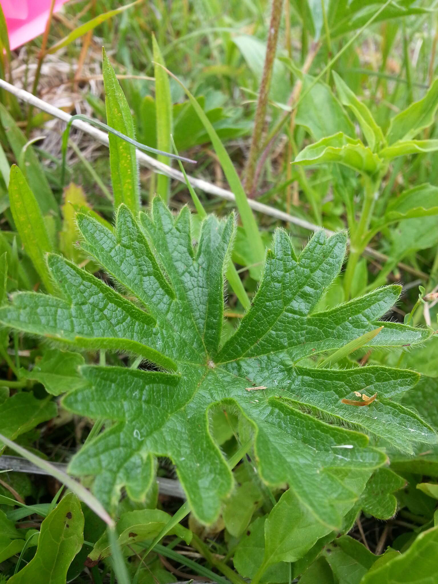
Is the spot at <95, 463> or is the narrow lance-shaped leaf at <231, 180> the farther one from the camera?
the narrow lance-shaped leaf at <231, 180>
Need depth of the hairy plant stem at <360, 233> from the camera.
Close to 203 mm.
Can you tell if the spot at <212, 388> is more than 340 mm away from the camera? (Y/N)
N
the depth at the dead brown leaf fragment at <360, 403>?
Roughly 147 mm from the viewpoint.
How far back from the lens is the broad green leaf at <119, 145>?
The camera is 174 mm from the broad green leaf at <119, 145>.
